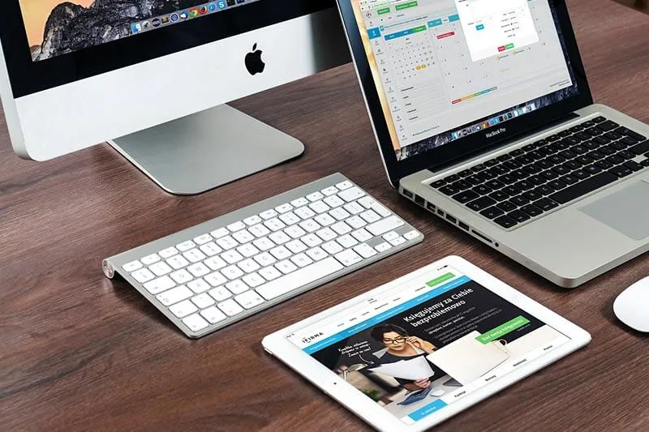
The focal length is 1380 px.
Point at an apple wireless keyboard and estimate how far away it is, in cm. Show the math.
Location: (263, 254)
Endpoints: (107, 275), (399, 217)
Apparent span = sqrt((399 - 107)^2 + (275 - 217)^2) = 298 px
Real span ≈ 29.2 cm
Depth = focal length * real span / apparent span = 1380 * 29.2 / 298 = 135.2 cm
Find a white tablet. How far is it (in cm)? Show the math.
Location: (426, 346)
Endpoints: (268, 351), (582, 329)
Apparent span = sqrt((582 - 268)^2 + (351 - 329)^2) = 315 px
Real span ≈ 28.3 cm
Depth = focal length * real span / apparent span = 1380 * 28.3 / 315 = 124.0 cm
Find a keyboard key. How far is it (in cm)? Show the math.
Location: (299, 278)
Endpoints: (260, 294), (354, 253)
Apparent span = sqrt((354 - 260)^2 + (294 - 253)^2) = 103 px
Real span ≈ 9.9 cm
Depth = focal length * real span / apparent span = 1380 * 9.9 / 103 = 132.6 cm
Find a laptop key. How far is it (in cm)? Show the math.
Location: (583, 187)
Endpoints: (552, 200), (616, 175)
Apparent span = sqrt((616 - 552)^2 + (200 - 175)^2) = 69 px
Real span ≈ 7.1 cm
Depth = focal length * real span / apparent span = 1380 * 7.1 / 69 = 142.0 cm
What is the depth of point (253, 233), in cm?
138.5
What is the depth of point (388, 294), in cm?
131.2
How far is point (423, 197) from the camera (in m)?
1.437
